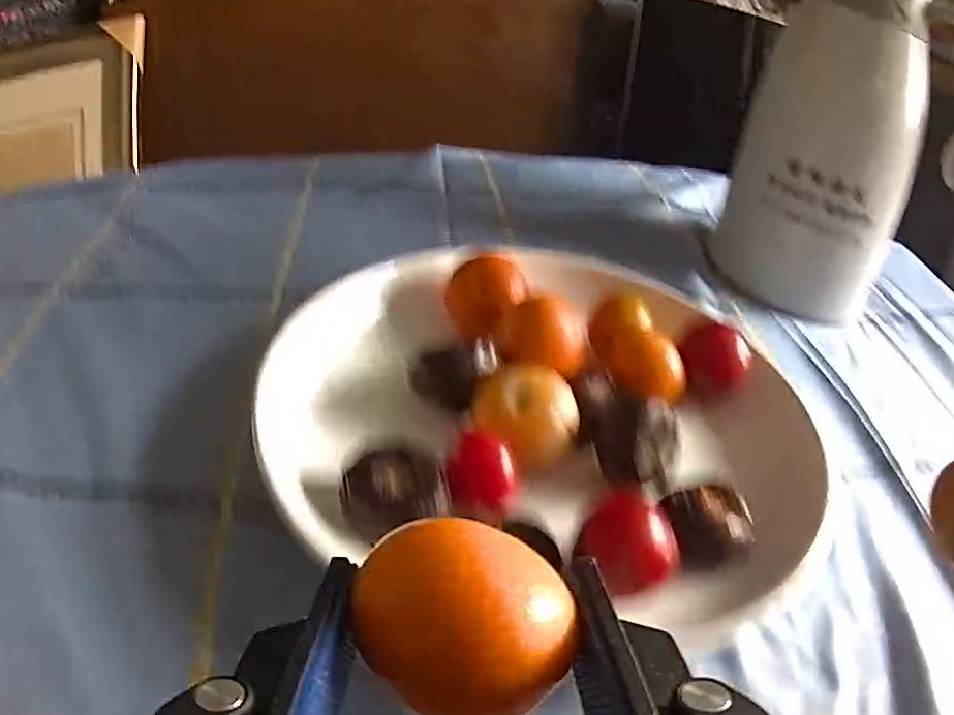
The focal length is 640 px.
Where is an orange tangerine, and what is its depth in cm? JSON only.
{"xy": [465, 619], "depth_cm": 9.5}
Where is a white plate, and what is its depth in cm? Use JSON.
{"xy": [326, 340], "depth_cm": 30.3}
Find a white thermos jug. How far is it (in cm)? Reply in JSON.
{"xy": [832, 154], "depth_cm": 35.4}
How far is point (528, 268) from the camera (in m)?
0.362
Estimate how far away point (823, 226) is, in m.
0.382
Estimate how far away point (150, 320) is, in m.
0.342
